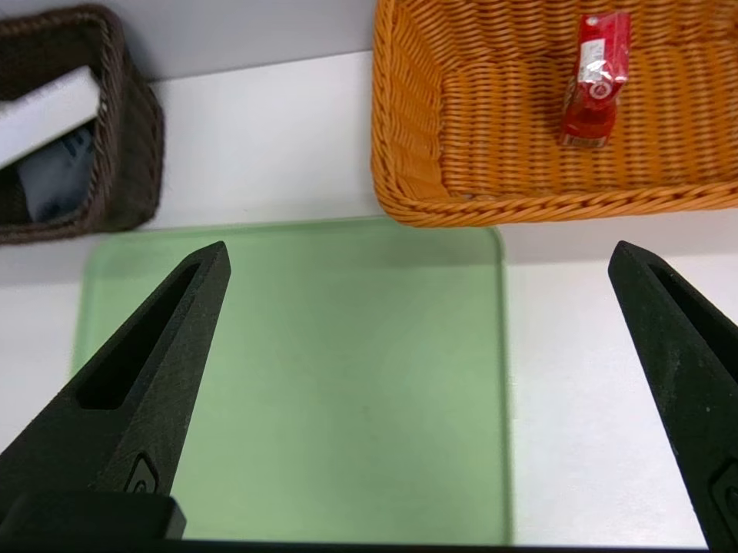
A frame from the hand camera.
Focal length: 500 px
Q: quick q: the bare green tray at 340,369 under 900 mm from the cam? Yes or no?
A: yes
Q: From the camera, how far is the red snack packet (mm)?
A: 295 mm
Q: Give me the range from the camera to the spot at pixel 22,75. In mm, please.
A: 477 mm
